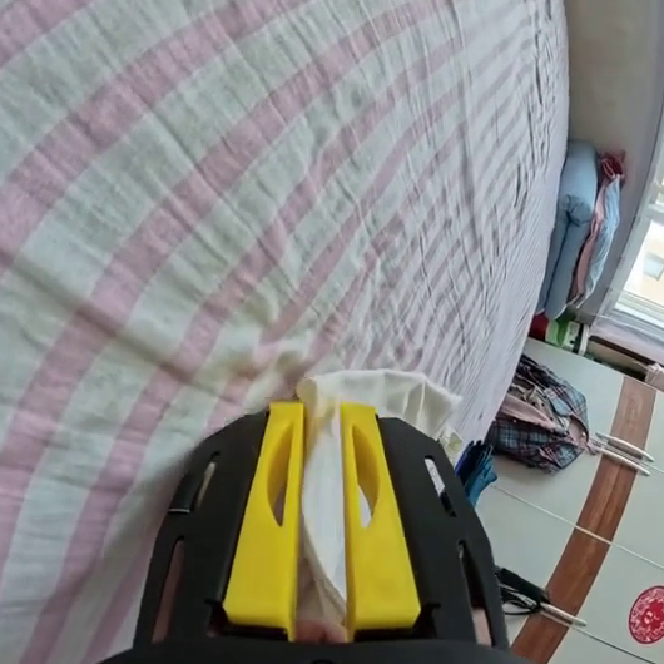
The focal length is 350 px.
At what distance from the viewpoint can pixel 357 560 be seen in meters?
0.063

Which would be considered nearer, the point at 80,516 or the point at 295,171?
the point at 80,516

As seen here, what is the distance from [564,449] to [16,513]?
6.889 ft

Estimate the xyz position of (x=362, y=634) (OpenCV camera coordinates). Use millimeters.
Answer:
(7, 56, 51)

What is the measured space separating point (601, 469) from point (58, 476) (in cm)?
228.7

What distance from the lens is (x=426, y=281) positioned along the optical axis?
31.7 cm

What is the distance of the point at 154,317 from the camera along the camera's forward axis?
11.3 cm

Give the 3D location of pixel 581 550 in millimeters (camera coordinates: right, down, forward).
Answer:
(1353, 1055, 1343)

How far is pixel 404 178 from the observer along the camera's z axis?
0.229 meters

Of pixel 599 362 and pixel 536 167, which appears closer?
pixel 536 167

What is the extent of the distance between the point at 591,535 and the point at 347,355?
6.748 ft

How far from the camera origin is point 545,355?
1982 millimetres

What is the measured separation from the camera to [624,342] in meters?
1.948

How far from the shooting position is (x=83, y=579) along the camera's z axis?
0.321ft

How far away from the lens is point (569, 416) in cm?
163.9

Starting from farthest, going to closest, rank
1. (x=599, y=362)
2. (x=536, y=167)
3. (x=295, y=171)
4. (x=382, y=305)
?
(x=599, y=362), (x=536, y=167), (x=382, y=305), (x=295, y=171)

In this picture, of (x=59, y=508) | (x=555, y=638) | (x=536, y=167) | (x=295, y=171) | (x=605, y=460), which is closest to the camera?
(x=59, y=508)

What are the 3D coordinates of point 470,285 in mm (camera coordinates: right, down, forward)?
(172, -63, 428)

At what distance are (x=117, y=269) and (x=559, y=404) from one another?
2.062 metres

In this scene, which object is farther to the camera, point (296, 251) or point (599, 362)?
point (599, 362)

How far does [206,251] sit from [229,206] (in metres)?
0.019

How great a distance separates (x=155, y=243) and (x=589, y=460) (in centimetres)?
223.6

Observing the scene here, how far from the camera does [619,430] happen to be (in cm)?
165.4
